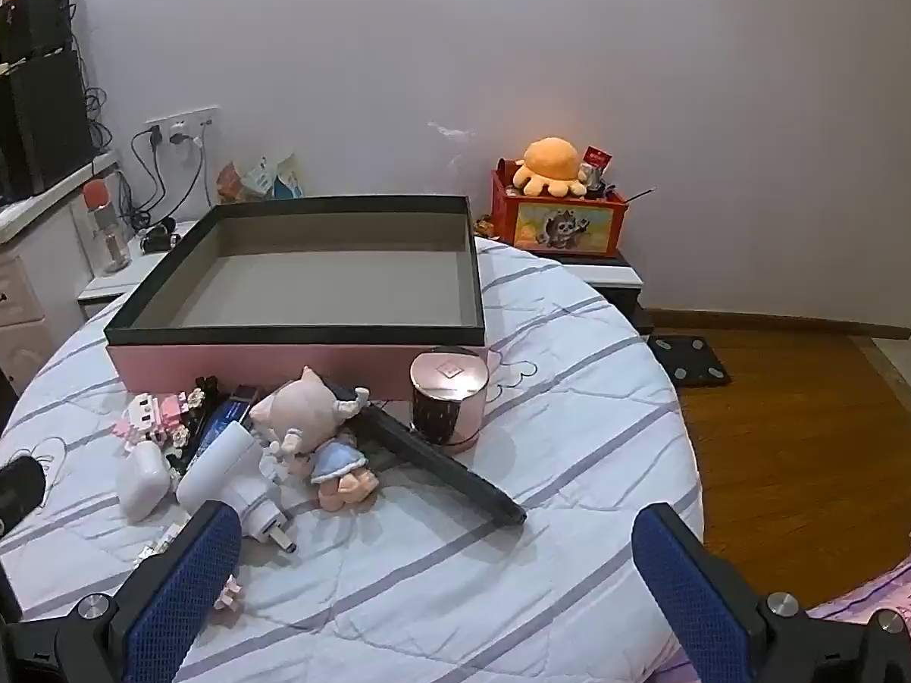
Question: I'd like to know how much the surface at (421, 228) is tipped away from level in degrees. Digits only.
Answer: 77

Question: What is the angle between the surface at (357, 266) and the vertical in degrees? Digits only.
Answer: 89

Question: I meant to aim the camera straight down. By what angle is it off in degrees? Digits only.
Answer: 53

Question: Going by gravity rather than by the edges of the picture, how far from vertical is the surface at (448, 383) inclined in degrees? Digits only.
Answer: 87

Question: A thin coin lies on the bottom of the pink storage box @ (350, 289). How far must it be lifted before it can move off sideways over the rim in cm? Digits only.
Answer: 5.2

